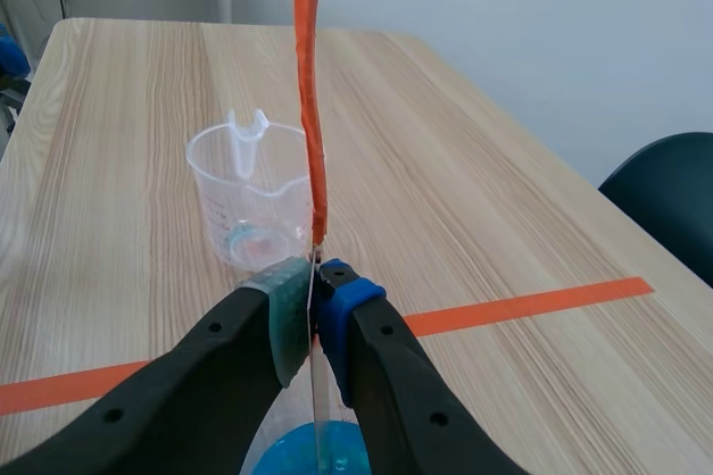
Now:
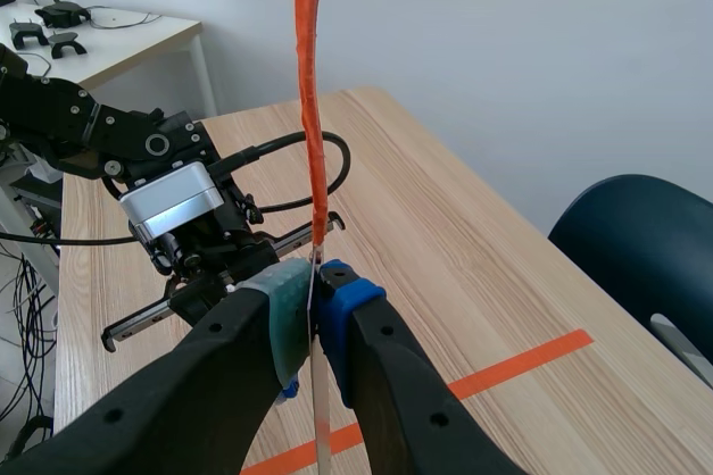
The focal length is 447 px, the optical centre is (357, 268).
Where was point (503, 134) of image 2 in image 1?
[534, 123]
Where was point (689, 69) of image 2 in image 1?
out of view
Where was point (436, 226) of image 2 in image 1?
[473, 156]
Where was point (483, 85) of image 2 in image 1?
[524, 65]
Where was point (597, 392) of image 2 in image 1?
[662, 343]
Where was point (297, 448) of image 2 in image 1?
hidden
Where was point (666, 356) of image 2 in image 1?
out of view
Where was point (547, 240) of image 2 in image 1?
[598, 192]
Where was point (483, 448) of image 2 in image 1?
on the gripper
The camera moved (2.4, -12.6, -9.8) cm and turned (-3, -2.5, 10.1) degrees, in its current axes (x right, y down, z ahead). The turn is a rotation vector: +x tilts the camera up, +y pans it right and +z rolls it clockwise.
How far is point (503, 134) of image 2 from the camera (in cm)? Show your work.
In image 1: (534, 123)
Lens distortion: small
Corrected for the turn = (534, 123) rotated by (3, 2.5, -10.1) degrees = (529, 62)
Disparity in y = 62 - 134 = -72 px
Pixels from centre = 62 - 268 = -206 px
Depth = (focal length · move down - pixels from centre · move ahead) / disparity = (447 · (-12.6) - (-206) · (-9.8)) / (-72) = (-5632.2 - 2018.8) / (-72) = -7651 / (-72) = 106.3 cm
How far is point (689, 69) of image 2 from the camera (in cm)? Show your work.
In image 1: out of view, so can't triangulate
Estimated depth ≈ 79.6 cm
